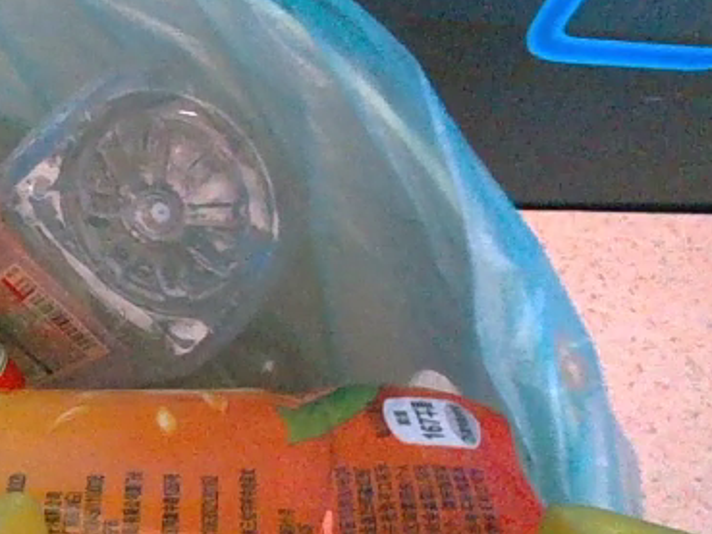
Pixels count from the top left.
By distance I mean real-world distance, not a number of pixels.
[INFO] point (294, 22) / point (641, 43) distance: 30.3 cm.
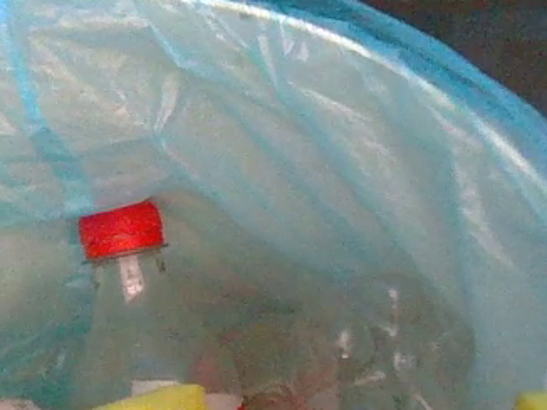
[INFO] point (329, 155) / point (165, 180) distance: 5.8 cm.
